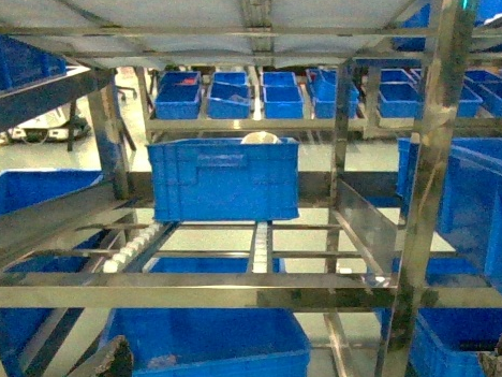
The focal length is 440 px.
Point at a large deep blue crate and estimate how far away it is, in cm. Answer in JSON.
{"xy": [208, 178], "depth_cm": 90.1}
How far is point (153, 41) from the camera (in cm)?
78.0
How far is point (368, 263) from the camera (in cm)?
82.6
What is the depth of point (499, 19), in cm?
75.9
